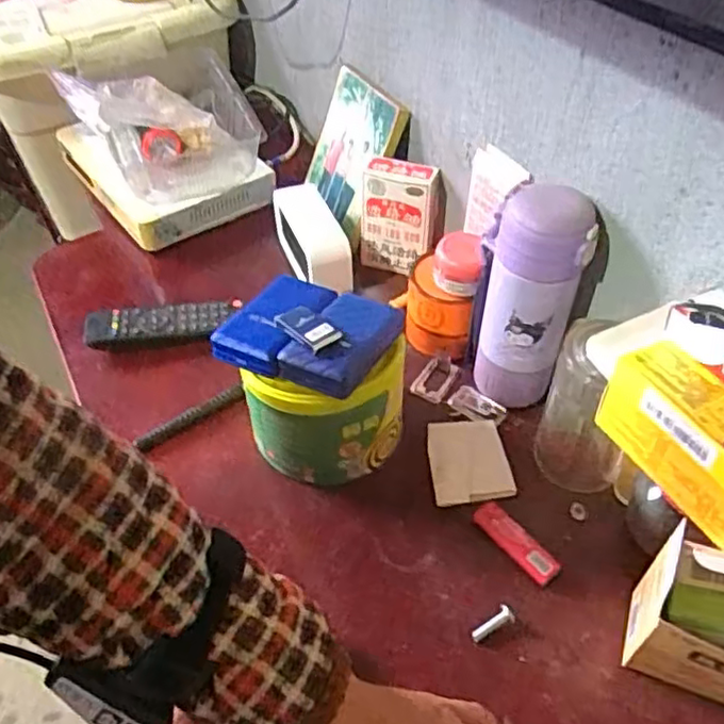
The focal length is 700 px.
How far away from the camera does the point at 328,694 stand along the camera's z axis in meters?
0.359

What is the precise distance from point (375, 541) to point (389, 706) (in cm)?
17.6

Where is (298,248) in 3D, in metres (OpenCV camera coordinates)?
(-0.069, -0.124, 0.762)

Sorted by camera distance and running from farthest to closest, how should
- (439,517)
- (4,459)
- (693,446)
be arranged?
(439,517), (693,446), (4,459)

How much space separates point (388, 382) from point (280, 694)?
10.60 inches

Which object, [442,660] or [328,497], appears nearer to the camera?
[442,660]

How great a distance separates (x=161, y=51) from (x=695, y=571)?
90.2 cm

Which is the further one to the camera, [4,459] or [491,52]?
[491,52]

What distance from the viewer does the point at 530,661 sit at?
50.5 cm

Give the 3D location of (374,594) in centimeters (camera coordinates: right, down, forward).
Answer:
(0.9, 17.9, 53.7)

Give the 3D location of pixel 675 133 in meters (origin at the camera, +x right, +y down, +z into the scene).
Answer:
(0.205, -0.149, 0.457)

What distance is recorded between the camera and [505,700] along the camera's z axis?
49.0cm

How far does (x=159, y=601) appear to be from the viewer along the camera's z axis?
0.331 meters

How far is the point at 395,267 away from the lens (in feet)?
2.595

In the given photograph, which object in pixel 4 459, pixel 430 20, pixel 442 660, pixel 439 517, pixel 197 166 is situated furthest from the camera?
pixel 197 166

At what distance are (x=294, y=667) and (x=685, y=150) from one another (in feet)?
1.289

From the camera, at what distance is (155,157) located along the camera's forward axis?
0.856 m

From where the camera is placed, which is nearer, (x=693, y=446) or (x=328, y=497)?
(x=693, y=446)

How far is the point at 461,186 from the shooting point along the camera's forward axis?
0.691 metres

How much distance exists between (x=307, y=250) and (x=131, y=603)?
48.1 centimetres

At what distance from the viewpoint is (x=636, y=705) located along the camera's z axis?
0.484m

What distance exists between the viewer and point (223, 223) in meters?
0.858

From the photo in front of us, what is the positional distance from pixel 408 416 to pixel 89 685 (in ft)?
1.216
